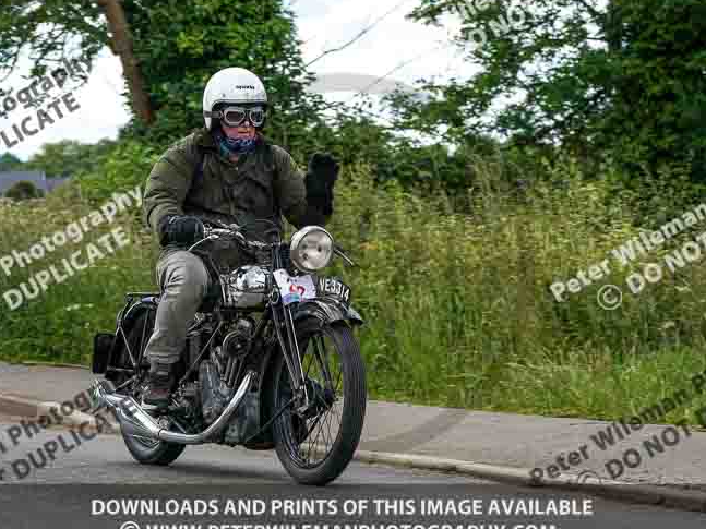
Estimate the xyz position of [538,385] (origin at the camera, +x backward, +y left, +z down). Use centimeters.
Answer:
(-2299, -148, 96)

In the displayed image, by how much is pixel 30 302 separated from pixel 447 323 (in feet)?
34.3

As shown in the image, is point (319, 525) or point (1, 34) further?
point (1, 34)

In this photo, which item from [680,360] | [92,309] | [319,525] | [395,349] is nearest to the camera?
[319,525]

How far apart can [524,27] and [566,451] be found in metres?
33.8

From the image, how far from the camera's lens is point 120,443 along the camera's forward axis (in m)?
21.5

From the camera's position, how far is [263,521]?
1386 centimetres

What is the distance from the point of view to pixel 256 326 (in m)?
16.3

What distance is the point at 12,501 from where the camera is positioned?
1542 cm

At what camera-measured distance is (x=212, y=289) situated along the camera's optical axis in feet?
54.6

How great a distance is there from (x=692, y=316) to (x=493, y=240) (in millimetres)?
3648

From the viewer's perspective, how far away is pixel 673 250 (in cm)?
2564

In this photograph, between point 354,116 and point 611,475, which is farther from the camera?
point 354,116

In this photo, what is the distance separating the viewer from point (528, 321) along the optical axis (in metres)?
25.4

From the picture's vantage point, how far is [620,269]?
82.6ft

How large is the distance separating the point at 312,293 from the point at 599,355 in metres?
8.05

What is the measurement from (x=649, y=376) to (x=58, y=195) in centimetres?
1826

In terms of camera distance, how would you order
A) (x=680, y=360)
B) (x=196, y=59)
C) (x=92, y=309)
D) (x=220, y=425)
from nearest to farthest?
(x=220, y=425) < (x=680, y=360) < (x=92, y=309) < (x=196, y=59)

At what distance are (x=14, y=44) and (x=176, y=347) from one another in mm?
35886

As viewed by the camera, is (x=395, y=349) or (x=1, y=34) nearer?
(x=395, y=349)

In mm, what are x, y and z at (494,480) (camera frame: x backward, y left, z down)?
(-17145, -842, 1282)

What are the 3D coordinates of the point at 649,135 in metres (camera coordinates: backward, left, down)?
(-46.58, -4.79, -2.08)

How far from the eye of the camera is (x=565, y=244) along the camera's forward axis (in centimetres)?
2626
